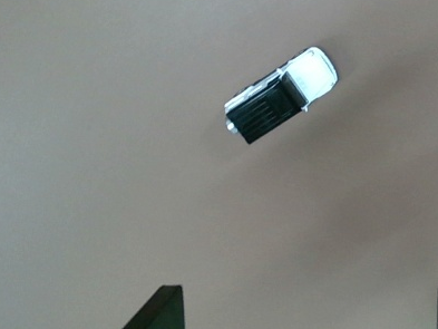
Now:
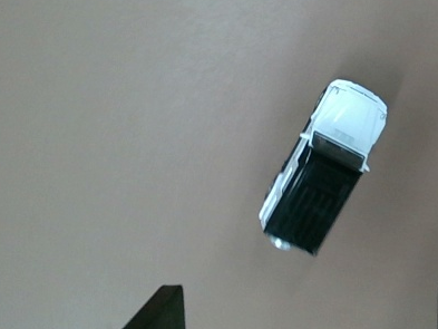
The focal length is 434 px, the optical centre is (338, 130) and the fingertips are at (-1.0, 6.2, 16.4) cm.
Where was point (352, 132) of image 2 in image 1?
[308, 84]
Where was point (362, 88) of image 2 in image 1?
[328, 60]
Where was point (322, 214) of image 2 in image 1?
[266, 122]
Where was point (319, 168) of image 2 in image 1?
[278, 94]
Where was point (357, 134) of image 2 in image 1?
[310, 86]
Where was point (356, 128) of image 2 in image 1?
[311, 83]
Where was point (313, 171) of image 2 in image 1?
[274, 94]
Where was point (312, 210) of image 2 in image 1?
[261, 116]
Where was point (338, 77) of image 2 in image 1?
[317, 46]
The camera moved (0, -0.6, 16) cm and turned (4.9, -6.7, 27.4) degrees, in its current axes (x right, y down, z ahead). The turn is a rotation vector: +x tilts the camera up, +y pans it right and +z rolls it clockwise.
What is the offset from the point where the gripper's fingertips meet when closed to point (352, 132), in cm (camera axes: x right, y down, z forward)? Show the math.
In image 1: (308, 84)
Lens distortion: small
Corrected for the turn = (308, 84) rotated by (-4.9, 6.7, -27.4) degrees = (348, 127)
Disparity in y = 127 - 132 = -5 px, too small to triangulate
Depth by eye ~ 30.9 cm
Right of the camera = (x - centre x) * depth / focal length = (352 - 338) * 30.9 / 434 = 1.0 cm
Down from the camera = (y - centre y) * depth / focal length = (132 - 130) * 30.9 / 434 = 0.1 cm
From the fingertips = (right, down, depth) - fingertips = (1.0, 0.1, 30.9) - (-1.0, 6.2, 16.4) = (2.0, -6.1, 14.5) cm
Between the fingers? no
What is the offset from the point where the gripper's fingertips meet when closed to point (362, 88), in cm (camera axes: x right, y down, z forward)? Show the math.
In image 1: (328, 60)
Lens distortion: small
Corrected for the turn = (328, 60) rotated by (-4.9, 6.7, -27.4) degrees = (355, 97)
Disparity in y = 97 - 88 = 9 px, too small to triangulate
Depth by eye ~ 32.2 cm
Right of the camera = (x - centre x) * depth / focal length = (362 - 338) * 32.2 / 434 = 1.8 cm
Down from the camera = (y - centre y) * depth / focal length = (88 - 130) * 32.2 / 434 = -3.1 cm
From the fingertips = (right, down, depth) - fingertips = (1.8, -3.1, 32.2) - (-1.0, 6.2, 16.4) = (2.8, -9.3, 15.8) cm
Between the fingers? no
